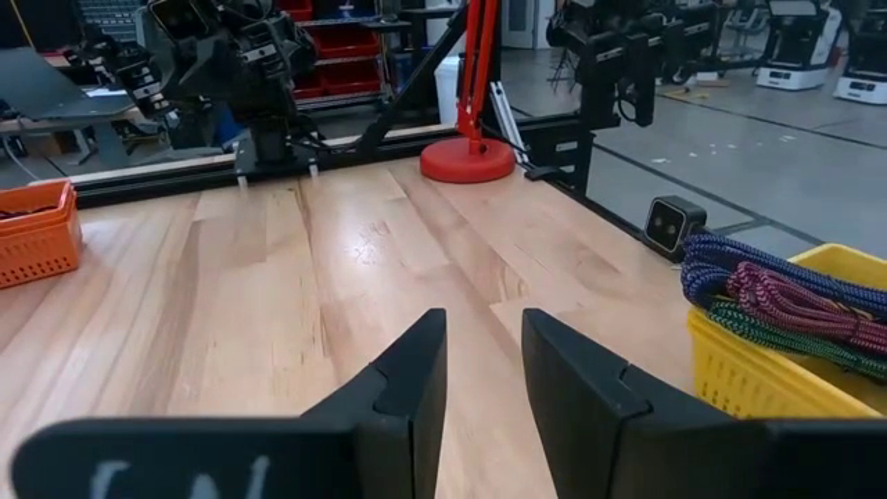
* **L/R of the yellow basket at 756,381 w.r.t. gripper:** right
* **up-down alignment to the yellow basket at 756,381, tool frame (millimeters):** down: 92
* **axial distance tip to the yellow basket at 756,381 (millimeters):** 107
